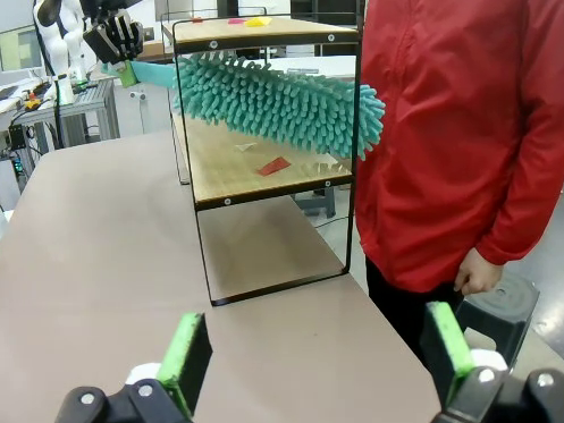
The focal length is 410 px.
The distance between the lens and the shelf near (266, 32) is 40.4 centimeters.
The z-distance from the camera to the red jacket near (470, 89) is 48.6 centimeters.
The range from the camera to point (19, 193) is 234.3 centimeters.
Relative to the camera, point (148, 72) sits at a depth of 55.4 centimeters.
